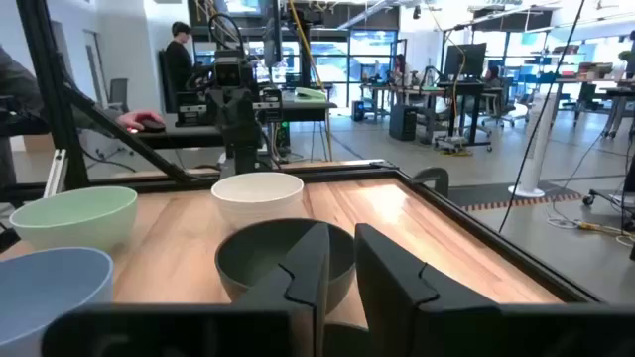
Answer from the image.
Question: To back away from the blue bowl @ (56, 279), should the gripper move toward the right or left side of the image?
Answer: Right

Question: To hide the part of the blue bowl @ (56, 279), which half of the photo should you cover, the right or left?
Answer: Left

